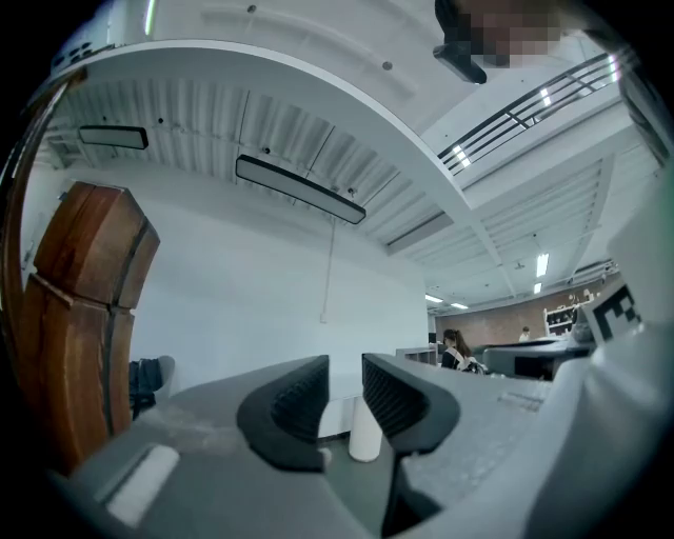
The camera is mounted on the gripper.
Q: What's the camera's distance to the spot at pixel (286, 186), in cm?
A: 111.6 cm from the camera.
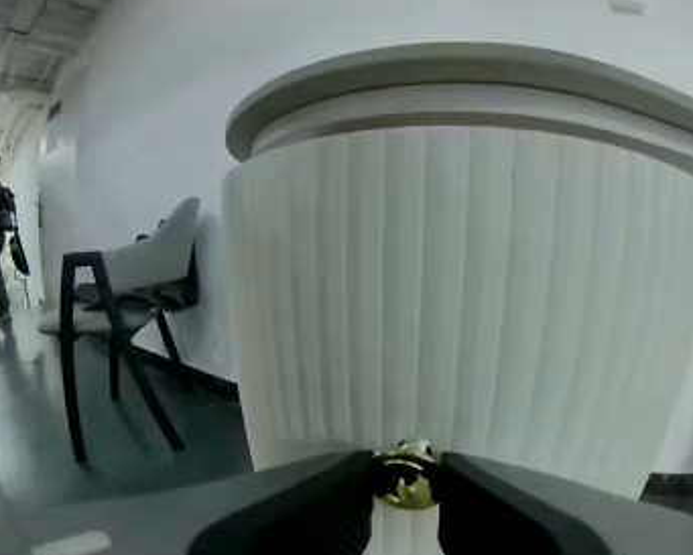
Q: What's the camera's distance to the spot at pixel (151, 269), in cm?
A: 81.6 cm from the camera.
